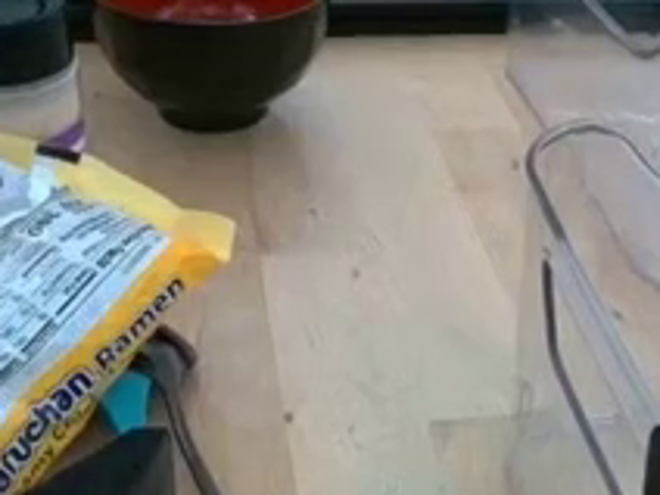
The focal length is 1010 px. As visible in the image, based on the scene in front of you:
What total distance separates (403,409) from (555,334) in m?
0.096

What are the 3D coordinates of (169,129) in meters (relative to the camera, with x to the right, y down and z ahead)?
(-0.078, -0.057, 0.491)

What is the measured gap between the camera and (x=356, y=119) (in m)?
0.509

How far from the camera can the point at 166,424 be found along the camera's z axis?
0.323m

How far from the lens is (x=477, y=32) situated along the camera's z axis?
602 millimetres

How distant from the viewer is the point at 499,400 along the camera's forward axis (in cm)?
34.6

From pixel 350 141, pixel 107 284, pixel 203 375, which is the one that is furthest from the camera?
pixel 350 141

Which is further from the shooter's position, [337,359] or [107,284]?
[337,359]

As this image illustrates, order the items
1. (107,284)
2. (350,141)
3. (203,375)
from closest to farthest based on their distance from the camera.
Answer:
(107,284) < (203,375) < (350,141)

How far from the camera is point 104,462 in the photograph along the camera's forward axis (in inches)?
3.66

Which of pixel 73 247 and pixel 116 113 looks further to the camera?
pixel 116 113

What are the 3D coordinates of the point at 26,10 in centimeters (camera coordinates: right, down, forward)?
(-9.9, -7.7, 32.8)

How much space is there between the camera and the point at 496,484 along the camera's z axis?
31.5 cm

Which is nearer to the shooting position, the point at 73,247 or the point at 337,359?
the point at 73,247

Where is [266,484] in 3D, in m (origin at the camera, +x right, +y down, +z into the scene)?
(-0.020, 0.074, 0.310)

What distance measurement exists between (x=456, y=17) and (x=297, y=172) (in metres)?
0.187

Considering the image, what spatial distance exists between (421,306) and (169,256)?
0.117m

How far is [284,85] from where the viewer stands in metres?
0.466

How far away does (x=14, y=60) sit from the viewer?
12.78 inches

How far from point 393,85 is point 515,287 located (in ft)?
0.585

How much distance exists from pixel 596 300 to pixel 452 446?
117 mm

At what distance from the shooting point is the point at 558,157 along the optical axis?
11.03 inches

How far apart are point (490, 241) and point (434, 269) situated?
0.111 ft
